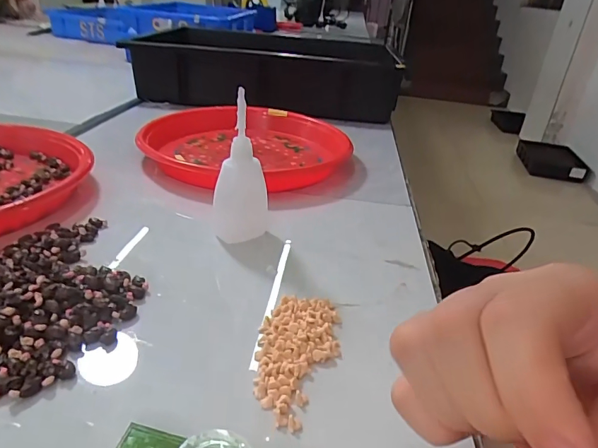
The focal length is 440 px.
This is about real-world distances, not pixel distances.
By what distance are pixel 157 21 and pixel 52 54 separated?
0.282m

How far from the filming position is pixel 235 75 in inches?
26.95

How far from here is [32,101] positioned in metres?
1.112

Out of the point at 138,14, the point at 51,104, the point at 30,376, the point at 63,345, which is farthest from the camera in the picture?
the point at 51,104

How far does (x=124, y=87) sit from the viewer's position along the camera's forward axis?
101.1 centimetres

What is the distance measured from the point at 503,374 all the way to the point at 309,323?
0.518 ft

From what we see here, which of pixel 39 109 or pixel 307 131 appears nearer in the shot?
pixel 307 131

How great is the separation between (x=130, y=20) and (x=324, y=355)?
0.933m

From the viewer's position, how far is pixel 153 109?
0.679 m

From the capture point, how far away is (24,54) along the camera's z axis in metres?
1.007

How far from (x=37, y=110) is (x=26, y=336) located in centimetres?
109.8

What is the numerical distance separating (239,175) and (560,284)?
0.806 feet

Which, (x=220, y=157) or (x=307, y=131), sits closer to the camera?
(x=220, y=157)

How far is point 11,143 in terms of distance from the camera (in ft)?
1.504

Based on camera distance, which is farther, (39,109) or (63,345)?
(39,109)

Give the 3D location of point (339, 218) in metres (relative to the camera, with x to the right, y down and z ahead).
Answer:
(0.037, -0.005, 0.400)

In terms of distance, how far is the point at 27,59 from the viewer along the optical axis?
3.320 feet

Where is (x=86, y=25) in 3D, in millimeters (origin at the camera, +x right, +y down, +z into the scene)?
(-528, -495, 1099)

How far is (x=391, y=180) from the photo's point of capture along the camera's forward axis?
49.6cm

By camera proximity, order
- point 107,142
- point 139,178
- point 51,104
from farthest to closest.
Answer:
point 51,104
point 107,142
point 139,178

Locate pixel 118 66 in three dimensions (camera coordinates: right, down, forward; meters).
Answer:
(-0.395, -0.345, 0.966)

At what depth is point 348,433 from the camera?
0.684 feet

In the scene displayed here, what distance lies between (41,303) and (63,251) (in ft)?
0.217
